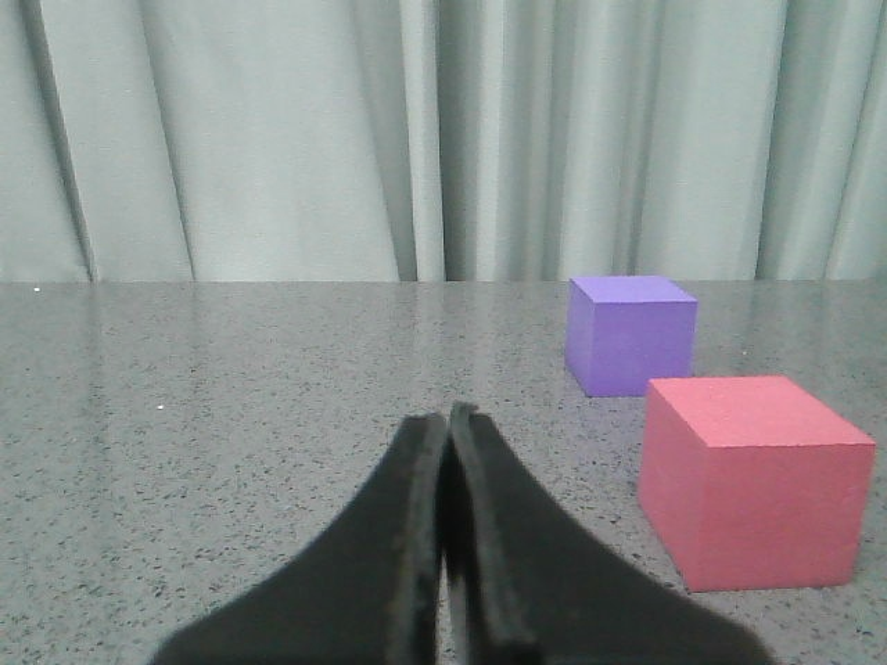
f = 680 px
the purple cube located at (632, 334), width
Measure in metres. 0.082 m
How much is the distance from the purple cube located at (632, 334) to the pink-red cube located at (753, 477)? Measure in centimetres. 16.6 cm
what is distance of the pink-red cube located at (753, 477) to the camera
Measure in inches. 9.3 in
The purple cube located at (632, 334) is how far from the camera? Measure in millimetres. 396 mm
